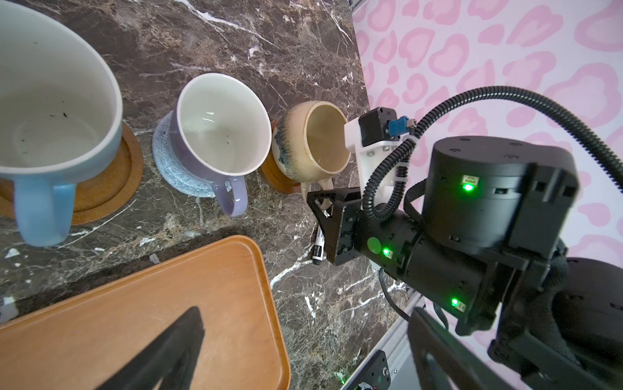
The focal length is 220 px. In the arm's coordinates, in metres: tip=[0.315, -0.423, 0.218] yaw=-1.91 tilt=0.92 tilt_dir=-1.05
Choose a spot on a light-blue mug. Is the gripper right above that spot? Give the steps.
Light-blue mug: at (51, 118)
Spot straight below the gripper: (188, 268)
Error right in the picture: about -0.119 m
Error up in the picture: about 0.126 m
Picture right, in the arm's axes = (cos(yaw), sin(yaw)) = (cos(-1.91), sin(-1.91)) = (-0.333, -0.943)
Picture up, in the arm's axes = (-sin(yaw), cos(yaw)) = (0.943, -0.333)
Move = error right * picture right + error up * picture up = -0.119 * (-0.333, -0.943) + 0.126 * (0.943, -0.333) = (0.158, 0.070) m
Target = tip + move = (0.315, -0.423) + (0.158, 0.070) = (0.473, -0.353) m
Length of the move = sqrt(0.158^2 + 0.070^2) = 0.173 m
Lined up (within 0.02 m)? 0.173 >= 0.02, so no
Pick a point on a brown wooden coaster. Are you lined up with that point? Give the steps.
Brown wooden coaster: at (276, 179)
Spot straight below the gripper: (188, 268)
Error right in the picture: about 0.106 m
Error up in the picture: about 0.109 m
Picture right, in the arm's axes = (cos(yaw), sin(yaw)) = (cos(-1.91), sin(-1.91)) = (-0.333, -0.943)
Picture up, in the arm's axes = (-sin(yaw), cos(yaw)) = (0.943, -0.333)
Move = error right * picture right + error up * picture up = 0.106 * (-0.333, -0.943) + 0.109 * (0.943, -0.333) = (0.067, -0.136) m
Target = tip + move = (0.315, -0.423) + (0.067, -0.136) = (0.382, -0.559) m
Length of the move = sqrt(0.067^2 + (-0.136)^2) = 0.152 m
Lined up (within 0.02 m)? 0.152 >= 0.02, so no
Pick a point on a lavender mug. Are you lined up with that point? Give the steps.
Lavender mug: at (219, 124)
Spot straight below the gripper: (188, 268)
Error right in the picture: about 0.018 m
Error up in the picture: about 0.160 m
Picture right, in the arm's axes = (cos(yaw), sin(yaw)) = (cos(-1.91), sin(-1.91)) = (-0.333, -0.943)
Picture up, in the arm's axes = (-sin(yaw), cos(yaw)) = (0.943, -0.333)
Move = error right * picture right + error up * picture up = 0.018 * (-0.333, -0.943) + 0.160 * (0.943, -0.333) = (0.145, -0.070) m
Target = tip + move = (0.315, -0.423) + (0.145, -0.070) = (0.460, -0.493) m
Length of the move = sqrt(0.145^2 + (-0.070)^2) = 0.161 m
Lined up (within 0.02 m)? 0.161 >= 0.02, so no
